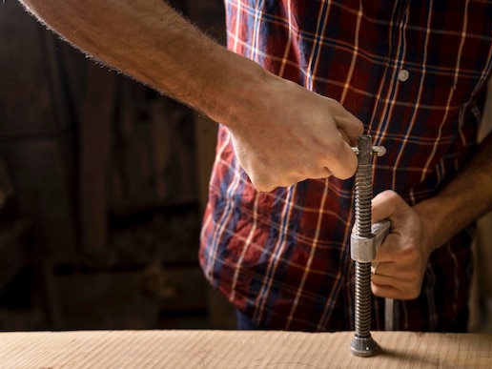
Looking at the picture, what's the actual width of the threaded metal rod at (363, 265)?
Answer:
0.019 metres
How long is the threaded metal rod at (363, 265), as best you can tell?
(A) 0.113 metres
(B) 0.190 metres
Answer:
(B)
Depth reading at the threaded metal rod at (363, 265)?
(A) 1.710 metres
(B) 0.920 metres
Answer:
(B)
